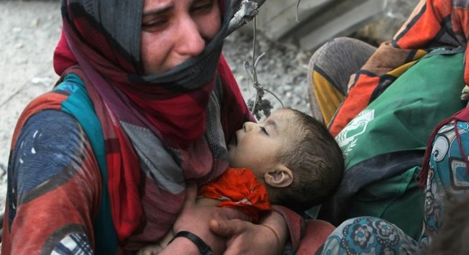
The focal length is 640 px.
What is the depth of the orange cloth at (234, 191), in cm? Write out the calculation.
Opposite edges: (205, 184), (270, 209)
Actual span ≈ 23.1 cm
Apparent span = sqrt((270 - 205)^2 + (209 - 184)^2) = 70 px
Depth = focal length * actual span / apparent span = 640 * 23.1 / 70 = 211.2 cm
